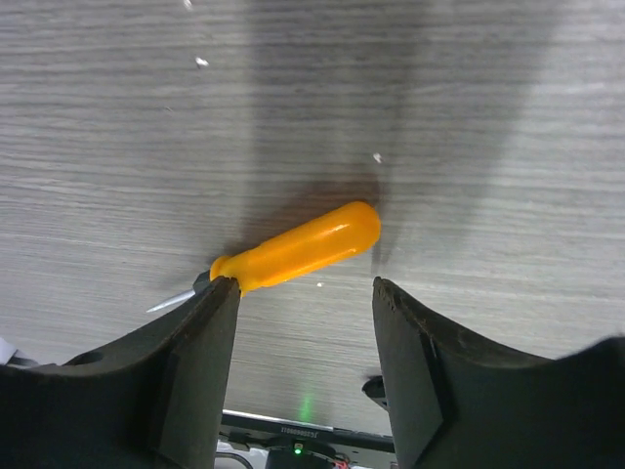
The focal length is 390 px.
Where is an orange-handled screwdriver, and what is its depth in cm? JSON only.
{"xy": [346, 232], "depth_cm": 12.6}
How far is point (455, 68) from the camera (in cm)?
9.3
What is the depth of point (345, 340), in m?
0.209
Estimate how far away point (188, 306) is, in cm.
10.9
